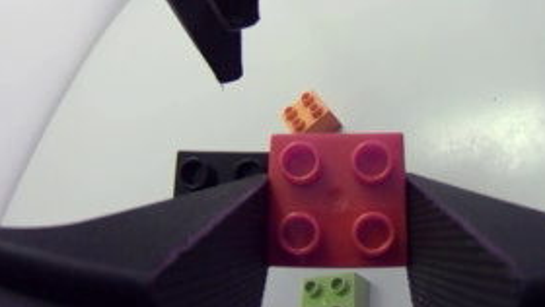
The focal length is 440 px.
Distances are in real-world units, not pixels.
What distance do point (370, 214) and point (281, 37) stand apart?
354mm

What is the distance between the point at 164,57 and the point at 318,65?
0.278 metres

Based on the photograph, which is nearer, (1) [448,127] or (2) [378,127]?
(1) [448,127]

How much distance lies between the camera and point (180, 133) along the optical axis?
0.439 m

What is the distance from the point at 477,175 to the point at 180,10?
0.603ft

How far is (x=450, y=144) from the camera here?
0.251 m

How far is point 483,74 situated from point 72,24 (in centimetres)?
79.1

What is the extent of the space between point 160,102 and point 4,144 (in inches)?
14.74

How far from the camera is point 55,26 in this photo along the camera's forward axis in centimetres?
76.4

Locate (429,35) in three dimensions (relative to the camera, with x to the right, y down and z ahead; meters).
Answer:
(0.117, -0.087, 0.309)

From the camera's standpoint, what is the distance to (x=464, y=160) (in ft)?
0.788

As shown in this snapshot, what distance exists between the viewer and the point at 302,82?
0.368 metres

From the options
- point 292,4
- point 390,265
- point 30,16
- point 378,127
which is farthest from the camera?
point 30,16

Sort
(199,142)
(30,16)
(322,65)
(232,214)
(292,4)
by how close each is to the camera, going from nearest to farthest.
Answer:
1. (232,214)
2. (322,65)
3. (199,142)
4. (292,4)
5. (30,16)

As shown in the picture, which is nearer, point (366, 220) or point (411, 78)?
point (366, 220)

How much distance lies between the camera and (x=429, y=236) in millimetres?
81

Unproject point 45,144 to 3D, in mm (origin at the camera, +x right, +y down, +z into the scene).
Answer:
(-378, 2, 670)

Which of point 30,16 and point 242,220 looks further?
point 30,16

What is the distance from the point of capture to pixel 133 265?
47 millimetres

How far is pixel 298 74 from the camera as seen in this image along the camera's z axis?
376 millimetres

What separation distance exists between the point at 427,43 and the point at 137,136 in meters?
0.330

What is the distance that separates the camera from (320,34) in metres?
0.391

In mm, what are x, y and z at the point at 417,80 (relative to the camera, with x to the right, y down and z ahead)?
(101, -49, 293)
